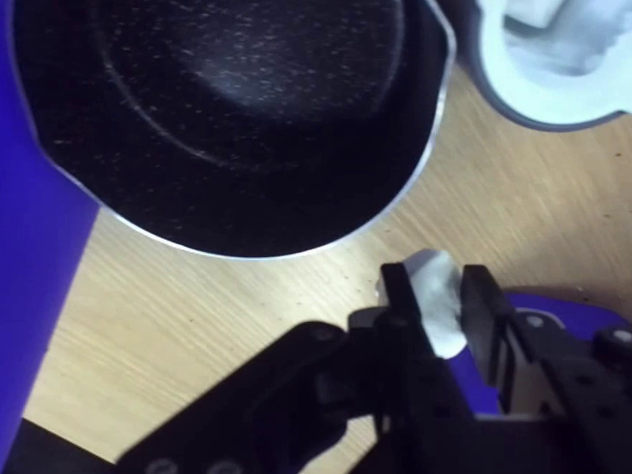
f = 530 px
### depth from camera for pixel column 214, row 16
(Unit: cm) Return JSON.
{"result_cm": 26.4}

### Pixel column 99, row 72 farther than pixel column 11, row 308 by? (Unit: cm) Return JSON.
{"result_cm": 6.2}

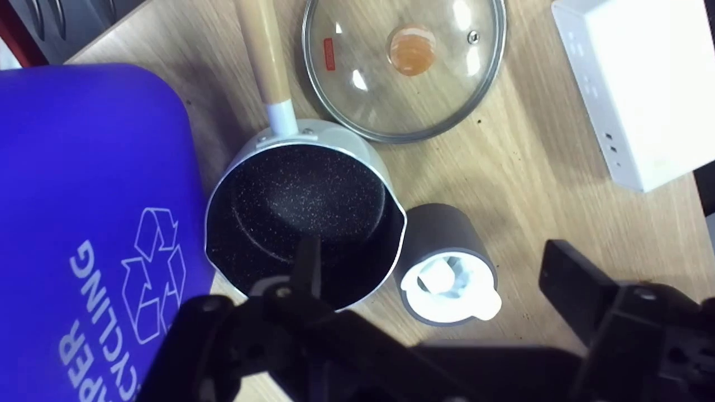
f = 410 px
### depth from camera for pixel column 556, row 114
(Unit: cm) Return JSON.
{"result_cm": 39.1}

